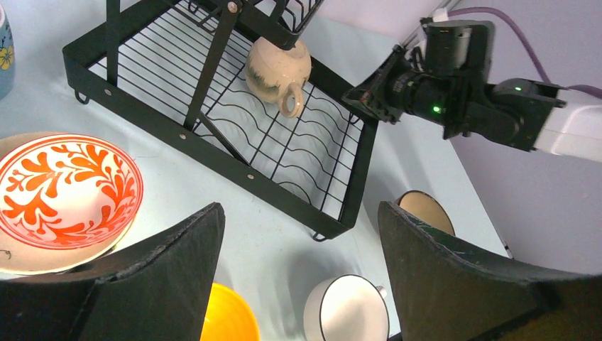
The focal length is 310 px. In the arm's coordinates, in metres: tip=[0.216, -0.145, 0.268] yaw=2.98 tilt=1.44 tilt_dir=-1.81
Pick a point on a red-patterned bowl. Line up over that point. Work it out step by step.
Red-patterned bowl: at (69, 177)
Spot straight below the gripper: (192, 290)
Gap right in the image: about -0.147 m
Gap up in the image: about 0.096 m
Image right, in the arm's axes = (cos(yaw), sin(yaw)) = (cos(2.98), sin(2.98)) = (-0.987, 0.161)
Image up, in the arm's axes = (-sin(yaw), cos(yaw)) = (-0.161, -0.987)
Move = gap right * image right + gap up * image up = -0.147 * (-0.987, 0.161) + 0.096 * (-0.161, -0.987) = (0.130, -0.118) m
New position = tip + move = (0.216, -0.145) + (0.130, -0.118) = (0.346, -0.263) m
Distance to move = sqrt(0.130^2 + (-0.118)^2) = 0.176 m
Lined up to begin with (within 0.02 m)? 0.176 >= 0.02, so no
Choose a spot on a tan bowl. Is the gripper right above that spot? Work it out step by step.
Tan bowl: at (414, 202)
Spot straight below the gripper: (192, 290)
Gap right in the image: about 0.340 m
Gap up in the image: about 0.163 m
Image right, in the arm's axes = (cos(yaw), sin(yaw)) = (cos(2.98), sin(2.98)) = (-0.987, 0.161)
Image up, in the arm's axes = (-sin(yaw), cos(yaw)) = (-0.161, -0.987)
Move = gap right * image right + gap up * image up = 0.340 * (-0.987, 0.161) + 0.163 * (-0.161, -0.987) = (-0.362, -0.106) m
New position = tip + move = (0.216, -0.145) + (-0.362, -0.106) = (-0.146, -0.251) m
Distance to move = sqrt((-0.362)^2 + (-0.106)^2) = 0.377 m
Lined up (within 0.02 m)? 0.377 >= 0.02, so no
